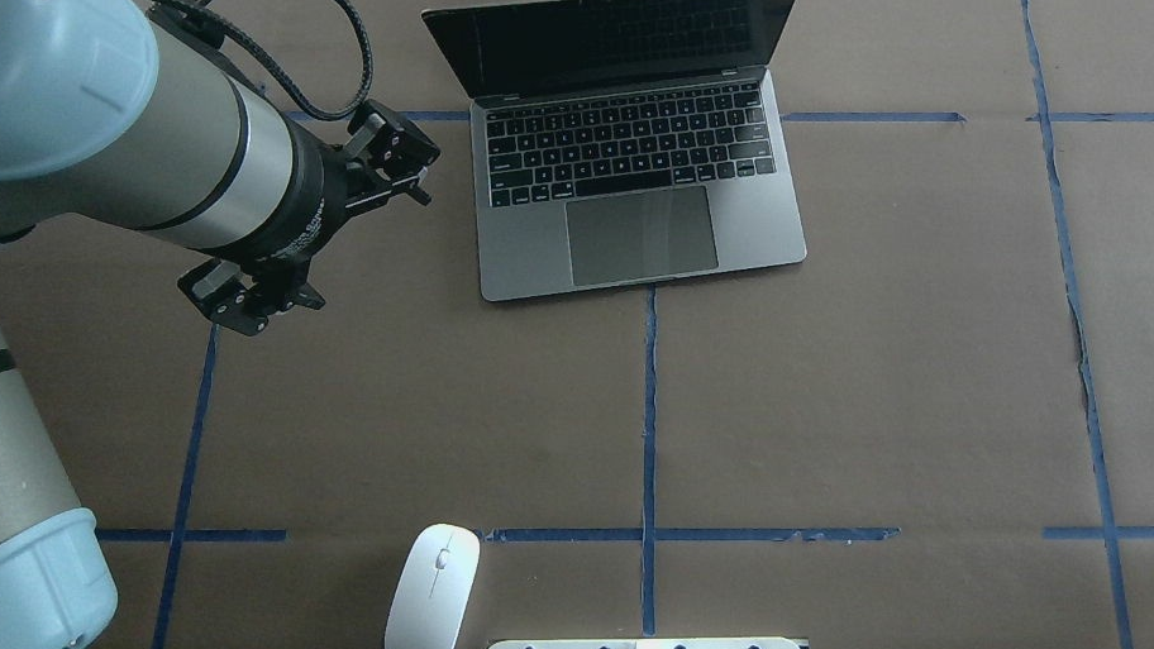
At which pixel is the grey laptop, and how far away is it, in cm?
(551, 86), 89.5 cm
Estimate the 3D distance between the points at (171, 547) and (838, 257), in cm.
63.8
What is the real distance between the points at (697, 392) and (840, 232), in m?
0.21
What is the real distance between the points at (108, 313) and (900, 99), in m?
0.79
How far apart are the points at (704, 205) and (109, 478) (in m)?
0.58
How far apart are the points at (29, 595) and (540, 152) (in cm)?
60.8
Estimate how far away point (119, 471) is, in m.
0.77
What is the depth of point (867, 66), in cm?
92.5
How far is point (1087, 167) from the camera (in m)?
0.89
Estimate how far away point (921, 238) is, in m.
0.85
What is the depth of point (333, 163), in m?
0.44
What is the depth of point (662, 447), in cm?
78.4
